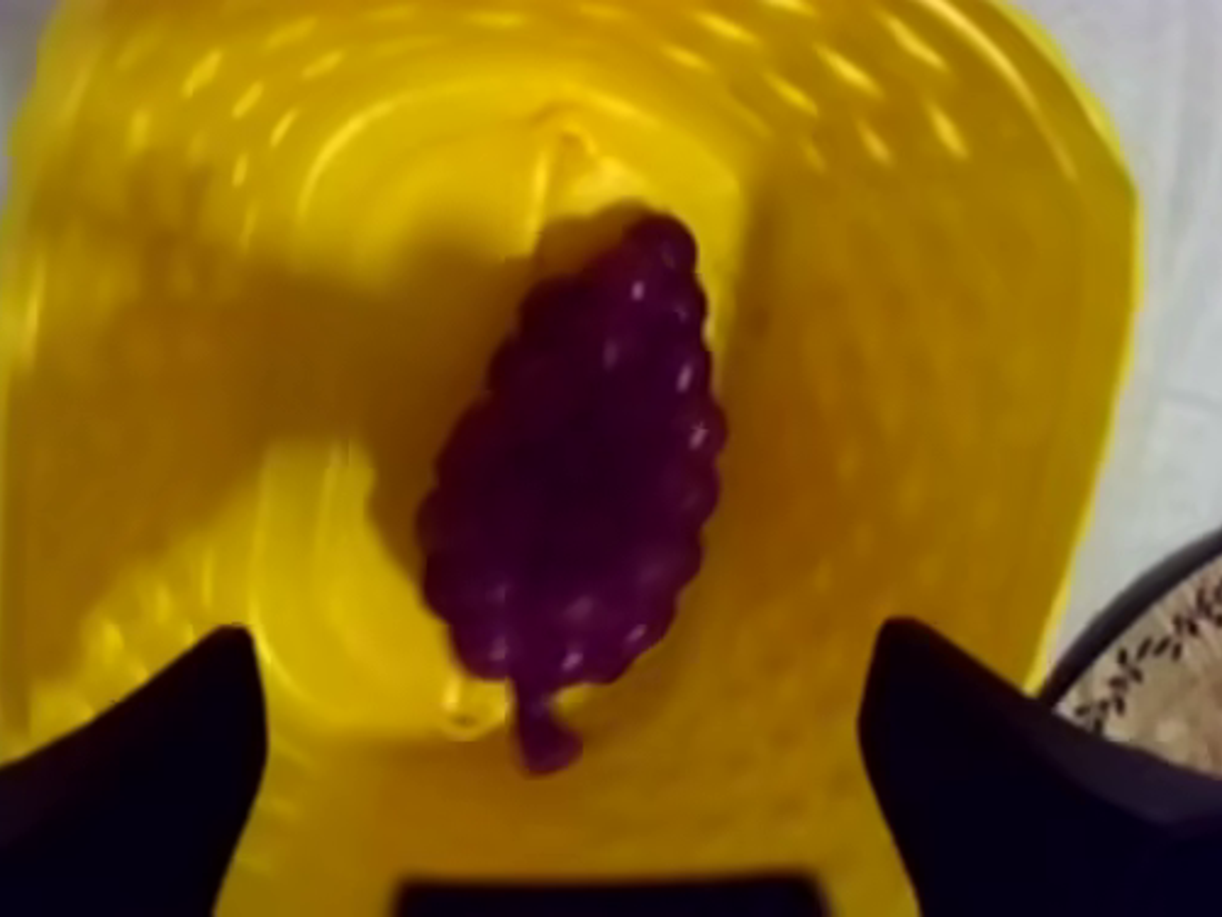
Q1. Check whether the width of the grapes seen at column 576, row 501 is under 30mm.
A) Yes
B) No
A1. B

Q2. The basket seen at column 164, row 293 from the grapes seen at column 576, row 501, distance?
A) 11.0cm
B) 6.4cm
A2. A

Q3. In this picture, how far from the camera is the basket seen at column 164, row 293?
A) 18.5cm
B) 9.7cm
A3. A

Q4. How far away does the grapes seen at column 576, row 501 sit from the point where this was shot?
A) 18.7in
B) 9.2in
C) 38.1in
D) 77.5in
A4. B

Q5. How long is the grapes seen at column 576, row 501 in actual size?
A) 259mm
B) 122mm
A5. B

